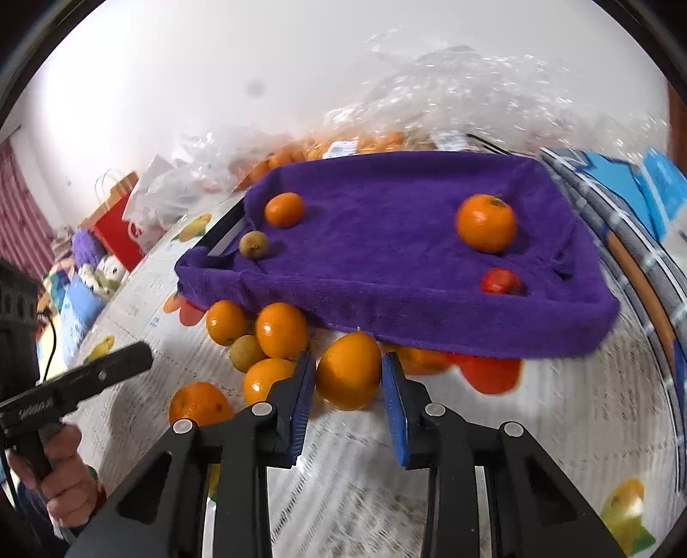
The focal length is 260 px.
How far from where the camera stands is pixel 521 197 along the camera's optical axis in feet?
0.630

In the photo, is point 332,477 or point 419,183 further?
point 419,183

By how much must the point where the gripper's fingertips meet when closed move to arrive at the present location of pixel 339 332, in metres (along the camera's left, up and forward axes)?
(0.007, 0.012, 0.035)

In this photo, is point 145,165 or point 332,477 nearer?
point 332,477

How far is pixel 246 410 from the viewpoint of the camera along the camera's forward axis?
76 millimetres

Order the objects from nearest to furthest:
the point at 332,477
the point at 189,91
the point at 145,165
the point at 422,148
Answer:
1. the point at 332,477
2. the point at 422,148
3. the point at 189,91
4. the point at 145,165

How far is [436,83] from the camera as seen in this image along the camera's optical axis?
28.1 cm

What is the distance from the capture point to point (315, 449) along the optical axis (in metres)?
0.117

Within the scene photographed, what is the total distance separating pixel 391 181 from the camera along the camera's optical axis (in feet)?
0.902

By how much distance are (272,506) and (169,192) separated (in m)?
0.378

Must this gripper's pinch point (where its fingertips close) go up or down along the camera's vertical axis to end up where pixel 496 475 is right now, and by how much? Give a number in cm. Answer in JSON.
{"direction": "down", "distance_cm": 1.7}

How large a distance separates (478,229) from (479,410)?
0.367 ft

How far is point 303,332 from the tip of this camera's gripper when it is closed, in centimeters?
3.8

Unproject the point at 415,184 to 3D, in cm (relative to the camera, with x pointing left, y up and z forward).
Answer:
(-7.3, 11.7, 26.3)

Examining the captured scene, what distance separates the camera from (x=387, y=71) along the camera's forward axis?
0.992 ft

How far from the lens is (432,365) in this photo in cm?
13.5

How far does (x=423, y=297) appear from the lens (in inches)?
4.83

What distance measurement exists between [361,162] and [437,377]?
0.820ft

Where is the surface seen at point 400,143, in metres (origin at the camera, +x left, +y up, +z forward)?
(-0.071, 0.204, 0.315)

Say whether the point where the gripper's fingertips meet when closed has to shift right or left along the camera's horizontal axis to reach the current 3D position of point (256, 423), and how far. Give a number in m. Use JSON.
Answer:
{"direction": "left", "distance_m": 0.029}

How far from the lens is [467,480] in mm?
48

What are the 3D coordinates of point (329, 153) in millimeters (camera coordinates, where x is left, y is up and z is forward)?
(27, 210, 357)

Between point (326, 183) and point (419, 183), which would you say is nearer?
point (419, 183)

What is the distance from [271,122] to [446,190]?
1.317ft

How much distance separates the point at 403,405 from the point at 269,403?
1.76 inches

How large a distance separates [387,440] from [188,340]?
0.178 metres

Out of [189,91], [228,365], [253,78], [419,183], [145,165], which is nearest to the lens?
[228,365]
